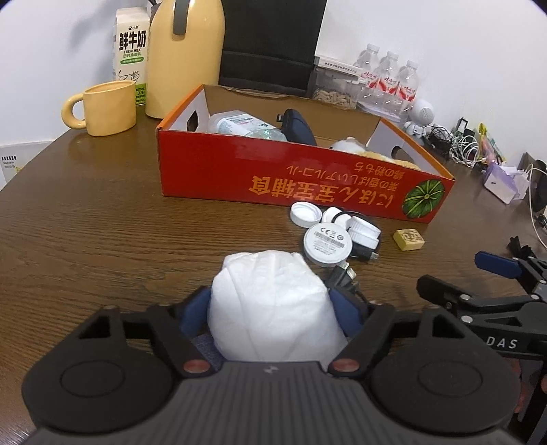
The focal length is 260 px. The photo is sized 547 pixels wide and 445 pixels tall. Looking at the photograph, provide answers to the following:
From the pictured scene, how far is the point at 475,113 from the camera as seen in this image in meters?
0.61

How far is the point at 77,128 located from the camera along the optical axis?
1.062 ft

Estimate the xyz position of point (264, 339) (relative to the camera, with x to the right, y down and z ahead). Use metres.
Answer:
(-0.004, 0.054, 0.116)

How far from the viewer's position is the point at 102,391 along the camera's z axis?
4.1 centimetres

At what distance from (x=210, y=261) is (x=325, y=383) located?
0.488ft

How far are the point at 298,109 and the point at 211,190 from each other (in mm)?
253

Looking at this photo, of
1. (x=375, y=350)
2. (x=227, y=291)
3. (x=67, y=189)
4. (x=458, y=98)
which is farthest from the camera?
(x=458, y=98)

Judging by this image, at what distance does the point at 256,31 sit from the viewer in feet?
1.37

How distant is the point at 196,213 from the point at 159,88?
287 millimetres

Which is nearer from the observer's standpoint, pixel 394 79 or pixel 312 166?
pixel 312 166

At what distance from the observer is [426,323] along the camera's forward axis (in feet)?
0.25

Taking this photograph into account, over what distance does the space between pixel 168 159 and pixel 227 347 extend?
16.5cm

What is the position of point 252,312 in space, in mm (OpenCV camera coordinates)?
(-10, 42, 122)

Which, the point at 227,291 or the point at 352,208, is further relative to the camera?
the point at 352,208

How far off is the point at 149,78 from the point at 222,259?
374 millimetres

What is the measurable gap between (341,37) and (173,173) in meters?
0.59

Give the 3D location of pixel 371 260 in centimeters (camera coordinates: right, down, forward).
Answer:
(9.0, 2.9, 21.9)

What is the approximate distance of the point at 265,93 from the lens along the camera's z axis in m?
0.38

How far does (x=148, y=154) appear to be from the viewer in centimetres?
29.7

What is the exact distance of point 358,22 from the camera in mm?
471

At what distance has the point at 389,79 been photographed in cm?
53.1

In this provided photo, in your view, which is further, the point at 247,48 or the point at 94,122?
the point at 247,48

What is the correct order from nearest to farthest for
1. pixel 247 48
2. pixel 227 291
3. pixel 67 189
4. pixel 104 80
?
pixel 227 291 → pixel 67 189 → pixel 247 48 → pixel 104 80
